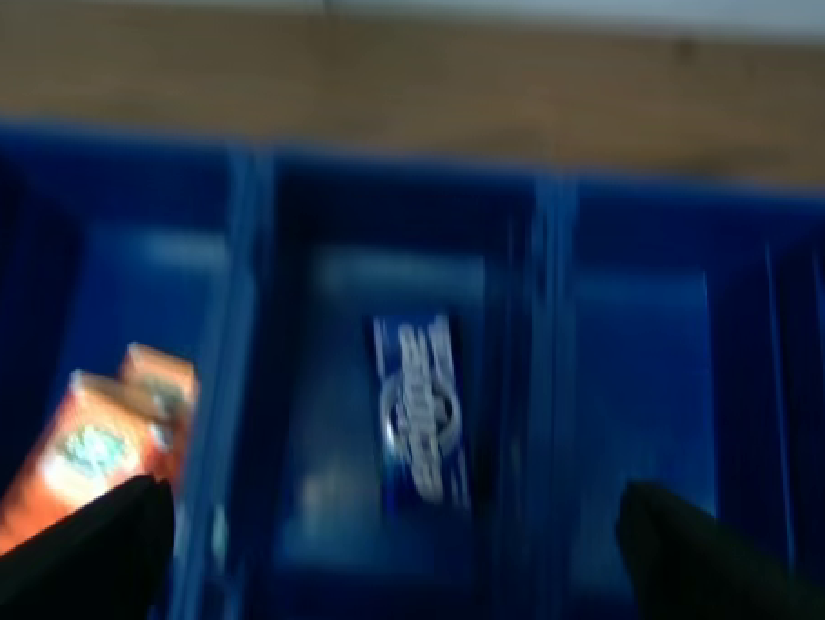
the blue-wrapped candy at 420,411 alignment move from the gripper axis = right 5mm / down 71mm
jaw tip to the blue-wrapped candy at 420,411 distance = 127mm
